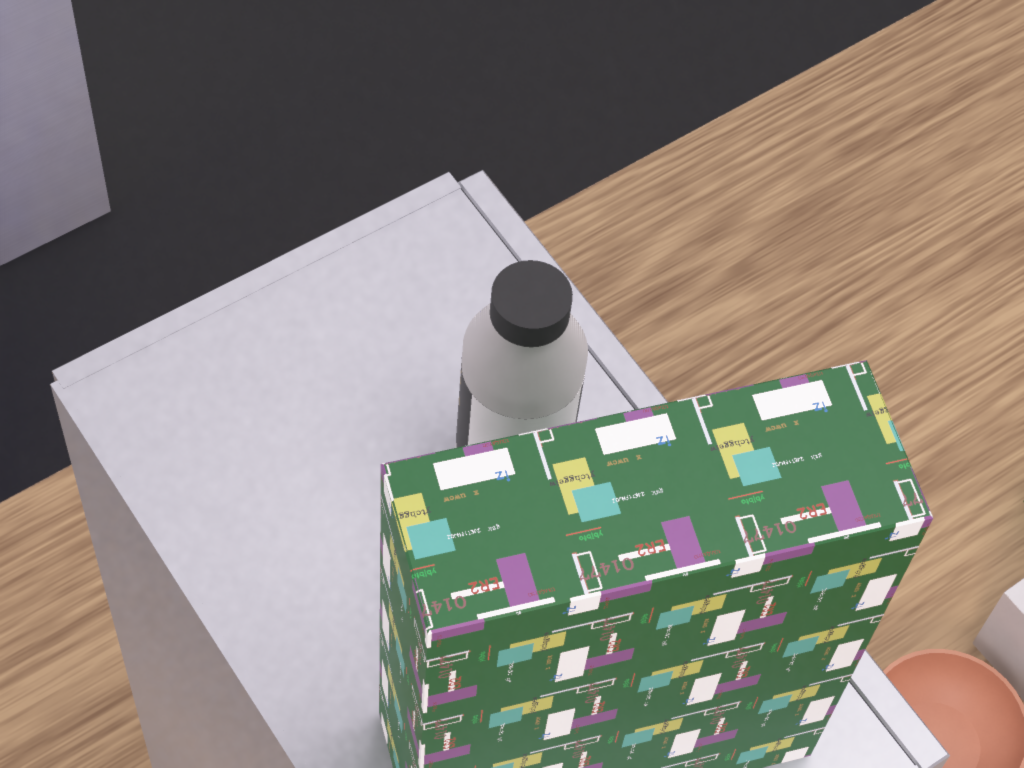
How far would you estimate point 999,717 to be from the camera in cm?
140.6

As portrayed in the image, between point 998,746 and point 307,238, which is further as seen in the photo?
point 307,238

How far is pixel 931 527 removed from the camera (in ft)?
4.911

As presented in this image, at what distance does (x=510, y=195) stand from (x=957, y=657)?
49.66 inches

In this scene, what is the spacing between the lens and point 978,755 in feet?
4.607

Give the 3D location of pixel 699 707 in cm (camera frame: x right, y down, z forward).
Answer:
(6.5, 11.3, 71.5)

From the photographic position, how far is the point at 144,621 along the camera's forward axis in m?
0.965

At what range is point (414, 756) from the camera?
700 millimetres

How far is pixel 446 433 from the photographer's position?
0.864 metres

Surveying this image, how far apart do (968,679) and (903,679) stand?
45mm

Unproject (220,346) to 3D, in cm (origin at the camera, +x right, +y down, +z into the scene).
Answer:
(-12.5, -1.6, 87.9)

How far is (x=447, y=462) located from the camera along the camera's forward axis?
0.623m

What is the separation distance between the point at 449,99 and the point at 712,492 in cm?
204.8

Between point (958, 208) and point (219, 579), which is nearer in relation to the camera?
point (219, 579)

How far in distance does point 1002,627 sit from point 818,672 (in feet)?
2.383

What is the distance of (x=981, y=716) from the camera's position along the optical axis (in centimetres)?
141.4

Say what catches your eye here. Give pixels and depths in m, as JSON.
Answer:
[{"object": "box", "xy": [644, 580], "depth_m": 0.607}]
